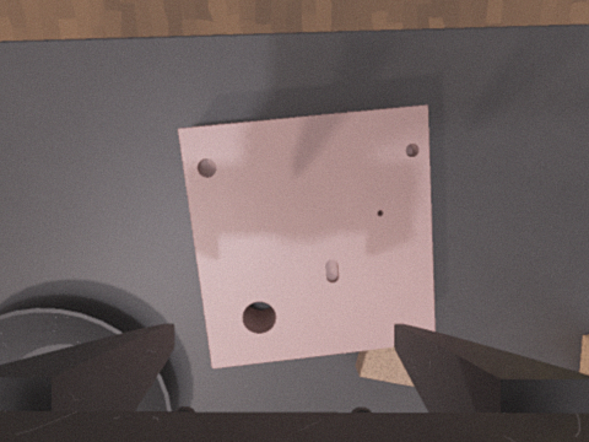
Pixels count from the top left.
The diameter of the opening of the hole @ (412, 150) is 9 mm.
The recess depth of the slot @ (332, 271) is 6 mm.
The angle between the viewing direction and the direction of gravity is 10 degrees.
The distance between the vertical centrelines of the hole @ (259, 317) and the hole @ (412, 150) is 157 mm.
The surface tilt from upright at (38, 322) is 57 degrees.
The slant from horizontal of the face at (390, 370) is 0 degrees.
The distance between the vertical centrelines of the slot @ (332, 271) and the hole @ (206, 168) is 112 mm.
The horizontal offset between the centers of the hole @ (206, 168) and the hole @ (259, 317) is 111 mm.
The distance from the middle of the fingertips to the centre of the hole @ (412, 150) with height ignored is 121 mm.
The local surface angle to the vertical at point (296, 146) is 90 degrees.
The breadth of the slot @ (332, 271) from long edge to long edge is 9 mm.
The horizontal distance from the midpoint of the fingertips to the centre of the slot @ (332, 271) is 39 mm.
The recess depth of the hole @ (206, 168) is 10 mm.
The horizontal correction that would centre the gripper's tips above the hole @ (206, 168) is 82 mm.
